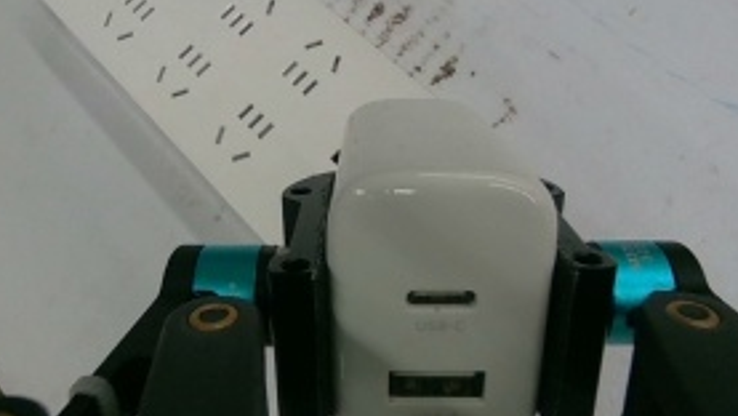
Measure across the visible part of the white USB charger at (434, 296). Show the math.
Physical size: about 2.9 cm
Edges: (334, 296), (547, 296)
Apparent size = 547 - 334 = 213 px
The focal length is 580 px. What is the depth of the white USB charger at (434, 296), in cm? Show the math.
Distance = focal length * physical size / apparent size = 580 * 2.9 / 213 = 7.9 cm
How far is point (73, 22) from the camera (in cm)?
26.5
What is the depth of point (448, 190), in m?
0.074
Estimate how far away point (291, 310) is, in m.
0.078
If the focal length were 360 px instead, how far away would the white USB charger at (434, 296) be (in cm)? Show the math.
Distance = focal length * physical size / apparent size = 360 * 2.9 / 213 = 4.9 cm
